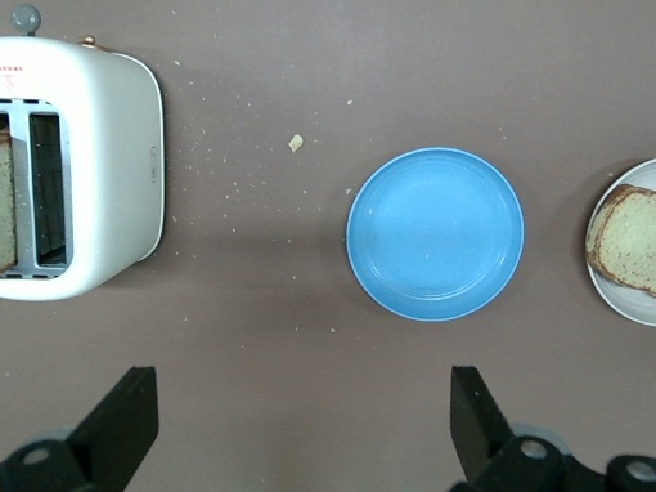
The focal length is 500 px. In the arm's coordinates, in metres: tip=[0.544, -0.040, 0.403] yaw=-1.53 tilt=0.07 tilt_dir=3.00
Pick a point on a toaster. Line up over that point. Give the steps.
Toaster: at (77, 104)
Where the gripper would land: (333, 185)
Error right in the picture: about -0.201 m
Error up in the picture: about 0.094 m
Picture right, in the arm's axes = (cos(yaw), sin(yaw)) = (cos(-1.53), sin(-1.53)) = (0.041, -0.999)
Picture up, in the arm's axes = (-sin(yaw), cos(yaw)) = (0.999, 0.041)
Move = error right * picture right + error up * picture up = -0.201 * (0.041, -0.999) + 0.094 * (0.999, 0.041) = (0.086, 0.205) m
New position = tip + move = (0.544, -0.040) + (0.086, 0.205) = (0.630, 0.165) m
Distance to move = sqrt(0.086^2 + 0.205^2) = 0.222 m
Lined up before the move (within 0.02 m)? 0.222 >= 0.02, so no
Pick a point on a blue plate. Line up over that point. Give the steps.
Blue plate: at (434, 224)
Where the gripper would land: (333, 185)
Error right in the picture: about 0.115 m
Error up in the picture: about -0.048 m
Picture right, in the arm's axes = (cos(yaw), sin(yaw)) = (cos(-1.53), sin(-1.53)) = (0.041, -0.999)
Picture up, in the arm's axes = (-sin(yaw), cos(yaw)) = (0.999, 0.041)
Move = error right * picture right + error up * picture up = 0.115 * (0.041, -0.999) + (-0.048) * (0.999, 0.041) = (-0.043, -0.117) m
New position = tip + move = (0.544, -0.040) + (-0.043, -0.117) = (0.501, -0.157) m
Distance to move = sqrt((-0.043)^2 + (-0.117)^2) = 0.125 m
Lined up before the move (within 0.02 m)? 0.125 >= 0.02, so no
